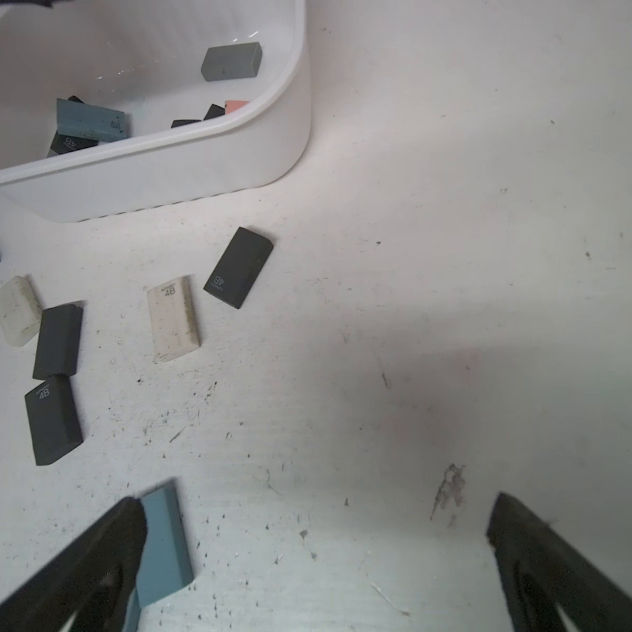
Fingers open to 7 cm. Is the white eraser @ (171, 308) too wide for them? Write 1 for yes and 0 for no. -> 0
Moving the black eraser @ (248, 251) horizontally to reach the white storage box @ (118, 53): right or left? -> left
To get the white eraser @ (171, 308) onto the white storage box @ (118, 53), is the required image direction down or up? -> up
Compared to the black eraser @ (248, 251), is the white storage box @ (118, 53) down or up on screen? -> up
